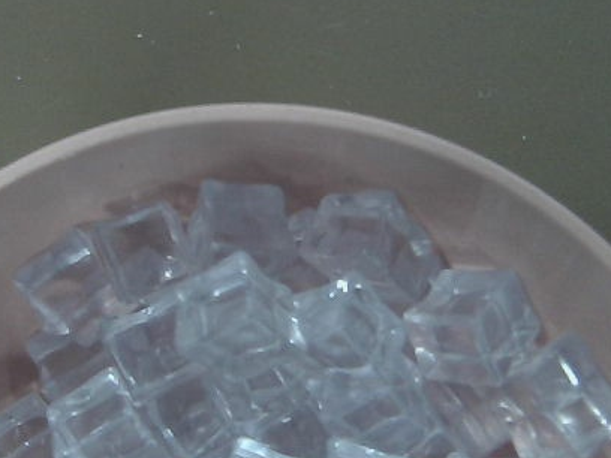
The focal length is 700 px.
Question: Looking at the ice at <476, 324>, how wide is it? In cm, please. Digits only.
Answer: 3.1

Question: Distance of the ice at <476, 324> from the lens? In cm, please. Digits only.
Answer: 16.9

